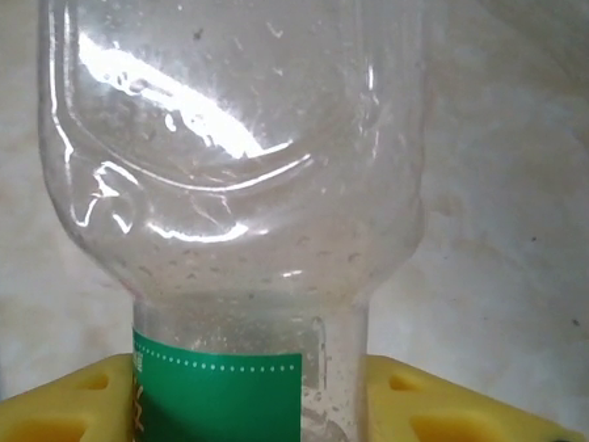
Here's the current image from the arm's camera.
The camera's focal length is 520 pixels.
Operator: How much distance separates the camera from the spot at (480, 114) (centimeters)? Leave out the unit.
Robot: 29.1
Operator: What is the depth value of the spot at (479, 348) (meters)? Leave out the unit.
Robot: 0.250
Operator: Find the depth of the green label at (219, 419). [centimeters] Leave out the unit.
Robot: 5.1
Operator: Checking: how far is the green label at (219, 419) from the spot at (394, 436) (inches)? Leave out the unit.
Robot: 1.1
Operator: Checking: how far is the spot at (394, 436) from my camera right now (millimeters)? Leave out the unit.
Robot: 68
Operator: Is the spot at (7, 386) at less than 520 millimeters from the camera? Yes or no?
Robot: Yes.
